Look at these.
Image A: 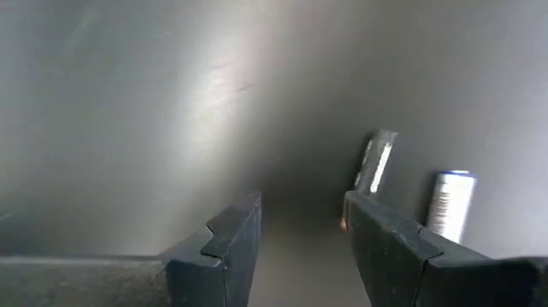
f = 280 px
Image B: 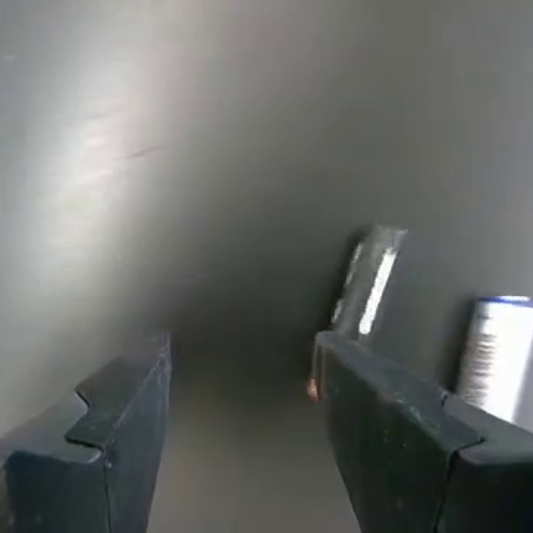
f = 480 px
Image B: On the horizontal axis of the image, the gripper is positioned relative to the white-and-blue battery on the left.
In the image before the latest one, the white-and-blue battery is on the right.
